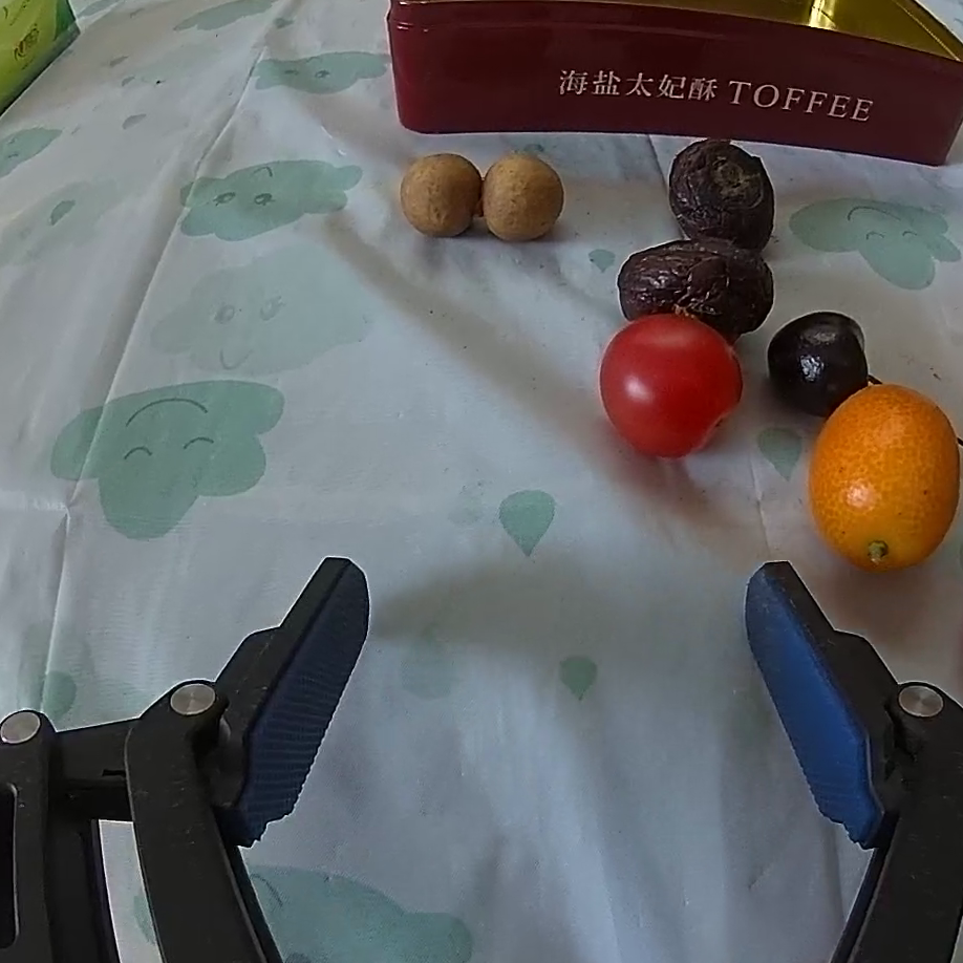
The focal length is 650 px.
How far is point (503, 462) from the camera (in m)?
0.143
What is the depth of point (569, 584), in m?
0.128
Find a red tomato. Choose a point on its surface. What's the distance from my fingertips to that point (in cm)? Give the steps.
Where the fingertips would meet: pixel (555, 565), depth ≈ 13.1 cm
Red tomato: pixel (670, 381), depth ≈ 13.1 cm
Ahead = object depth - fingertip depth = 13.1 - 13.1 = 0.0 cm
Right of the fingertips ≈ 2.4 cm
Down from the fingertips ≈ -3.8 cm
Straight-line distance = √(ahead² + right² + down²) = √(0.0² + 2.4² + (-3.8)²) = 4.5 cm
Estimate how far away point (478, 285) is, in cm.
17.5
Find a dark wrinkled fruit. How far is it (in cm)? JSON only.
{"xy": [711, 281], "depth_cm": 14.2}
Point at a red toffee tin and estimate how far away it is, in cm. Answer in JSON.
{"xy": [526, 16], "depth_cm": 18.3}
